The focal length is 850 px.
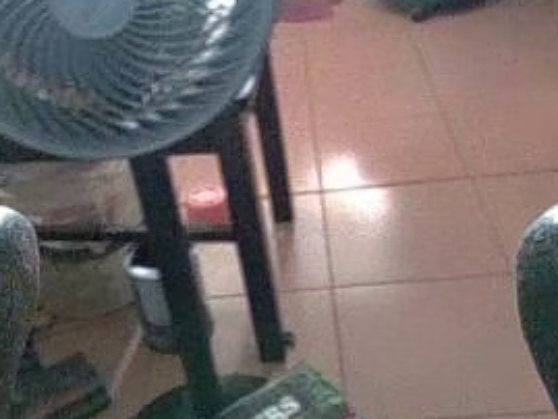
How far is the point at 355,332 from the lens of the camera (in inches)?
48.20

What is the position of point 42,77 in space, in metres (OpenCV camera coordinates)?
(-0.161, -0.090, 0.571)

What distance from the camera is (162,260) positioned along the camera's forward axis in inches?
33.27

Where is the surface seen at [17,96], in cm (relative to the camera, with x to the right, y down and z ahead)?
(-18.0, -7.8, 57.3)

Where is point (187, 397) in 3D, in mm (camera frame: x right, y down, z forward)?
(-118, 243, 1090)

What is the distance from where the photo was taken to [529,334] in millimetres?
103

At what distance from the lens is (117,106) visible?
58.3cm

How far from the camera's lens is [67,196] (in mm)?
1117

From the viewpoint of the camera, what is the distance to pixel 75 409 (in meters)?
1.136

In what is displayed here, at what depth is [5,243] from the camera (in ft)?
0.296

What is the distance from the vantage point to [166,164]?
784 millimetres

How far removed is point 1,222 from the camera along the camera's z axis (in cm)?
9.1

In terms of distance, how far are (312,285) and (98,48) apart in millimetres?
803
